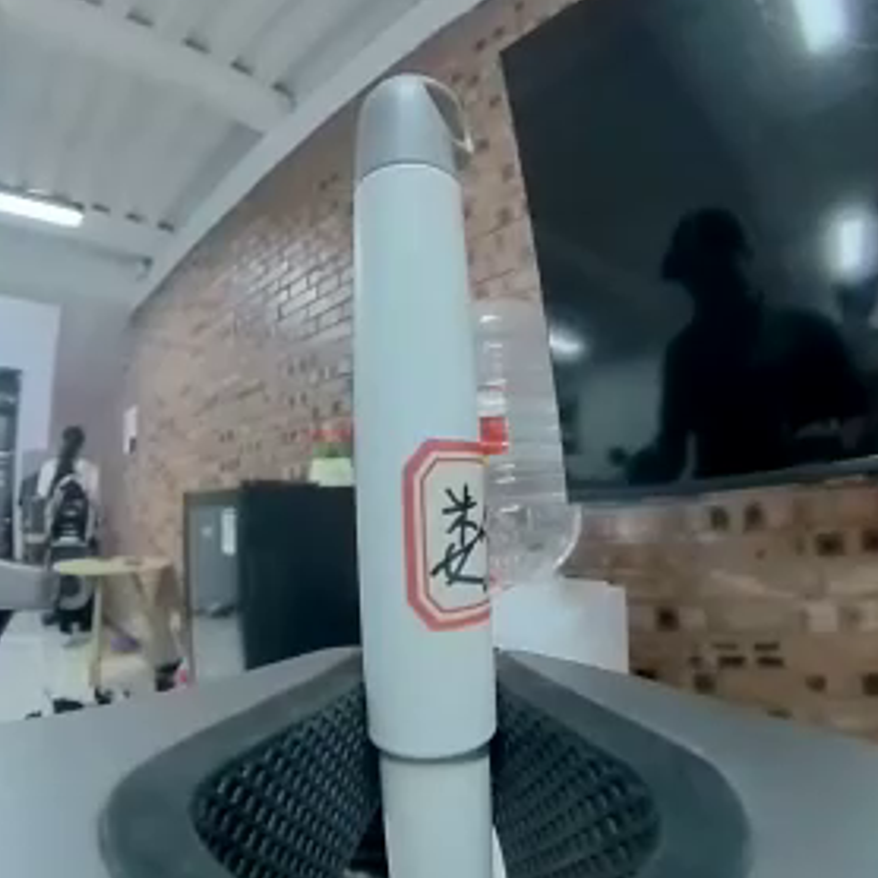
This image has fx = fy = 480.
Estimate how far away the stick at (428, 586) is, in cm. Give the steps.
Physical size ~ 2.2 cm
Endpoints: (361, 589), (487, 585)
Size in pixels = sqrt((487 - 361)**2 + (589 - 585)**2) = 126 px
Depth = focal length * physical size / size in pixels = 480 * 2.2 / 126 = 8.4 cm
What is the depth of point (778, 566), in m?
0.70
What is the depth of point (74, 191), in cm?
255.7
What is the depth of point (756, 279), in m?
0.44
